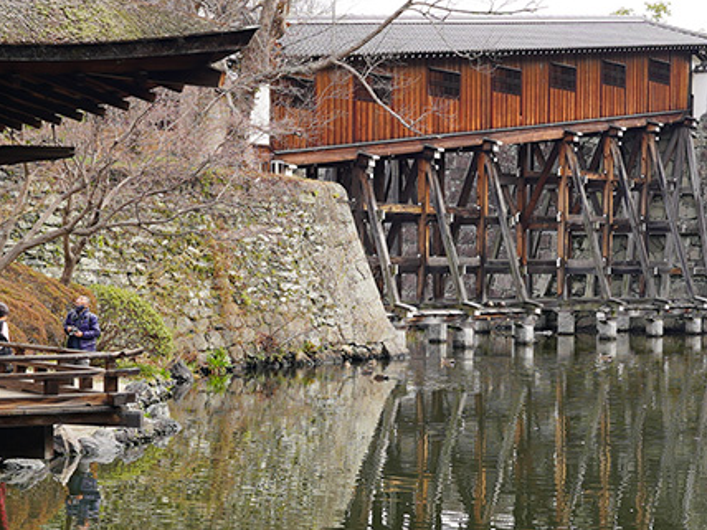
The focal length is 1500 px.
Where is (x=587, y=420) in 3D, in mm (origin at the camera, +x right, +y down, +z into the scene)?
(2815, 1879, 18166)

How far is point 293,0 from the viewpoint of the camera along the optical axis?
24.7m

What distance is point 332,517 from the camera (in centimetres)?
1154

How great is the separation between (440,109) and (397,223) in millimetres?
2889

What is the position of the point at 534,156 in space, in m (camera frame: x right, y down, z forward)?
(4.31, -2.58, 36.48)

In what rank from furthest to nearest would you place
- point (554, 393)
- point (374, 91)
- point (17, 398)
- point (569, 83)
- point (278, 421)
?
1. point (569, 83)
2. point (374, 91)
3. point (554, 393)
4. point (278, 421)
5. point (17, 398)

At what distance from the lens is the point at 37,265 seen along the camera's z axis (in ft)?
74.9

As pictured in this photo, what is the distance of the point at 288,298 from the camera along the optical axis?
26.9 meters

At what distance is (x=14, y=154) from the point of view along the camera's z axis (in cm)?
1119

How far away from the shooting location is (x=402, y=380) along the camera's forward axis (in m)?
24.0

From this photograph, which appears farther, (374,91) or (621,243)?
(621,243)

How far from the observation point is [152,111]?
838 inches

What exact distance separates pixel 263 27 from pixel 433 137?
320 inches

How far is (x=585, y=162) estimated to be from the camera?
127 ft

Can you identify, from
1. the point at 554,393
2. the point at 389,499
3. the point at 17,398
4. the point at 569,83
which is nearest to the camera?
the point at 17,398

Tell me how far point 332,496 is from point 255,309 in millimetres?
13806

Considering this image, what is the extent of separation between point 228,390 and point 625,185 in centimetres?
1730

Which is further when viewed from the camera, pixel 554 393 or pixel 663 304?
pixel 663 304

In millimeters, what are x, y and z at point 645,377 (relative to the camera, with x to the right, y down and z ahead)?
(4728, 1837, 24568)

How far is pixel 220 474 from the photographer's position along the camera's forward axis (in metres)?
13.6

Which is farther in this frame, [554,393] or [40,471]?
[554,393]

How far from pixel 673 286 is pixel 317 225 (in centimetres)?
1418

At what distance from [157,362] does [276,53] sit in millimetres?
6432
